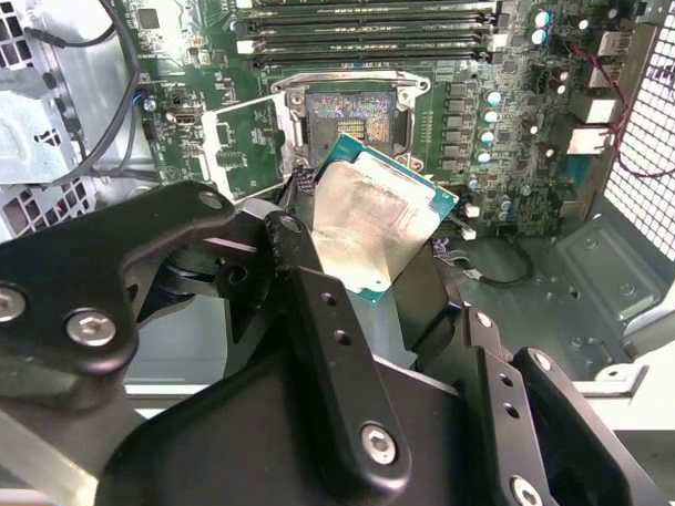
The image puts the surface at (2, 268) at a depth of 6.4 centimetres.
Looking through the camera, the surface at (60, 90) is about 30.0 centimetres away.
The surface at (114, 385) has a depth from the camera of 6.3 centimetres.
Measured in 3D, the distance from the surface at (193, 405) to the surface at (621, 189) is 28.7 centimetres.
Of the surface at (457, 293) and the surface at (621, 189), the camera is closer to the surface at (457, 293).
